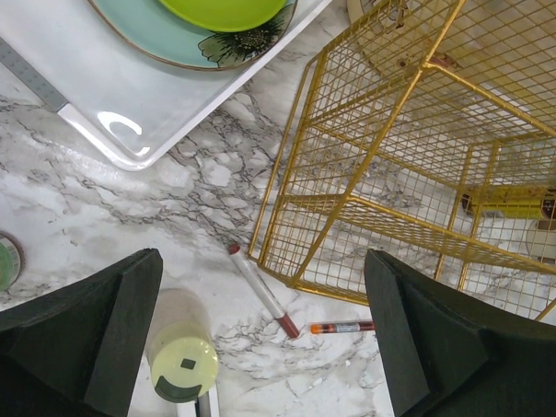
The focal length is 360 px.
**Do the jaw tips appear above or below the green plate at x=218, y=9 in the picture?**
below

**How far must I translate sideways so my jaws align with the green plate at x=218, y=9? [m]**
0.048 meters left

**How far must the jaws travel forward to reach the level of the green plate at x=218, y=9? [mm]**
272 millimeters

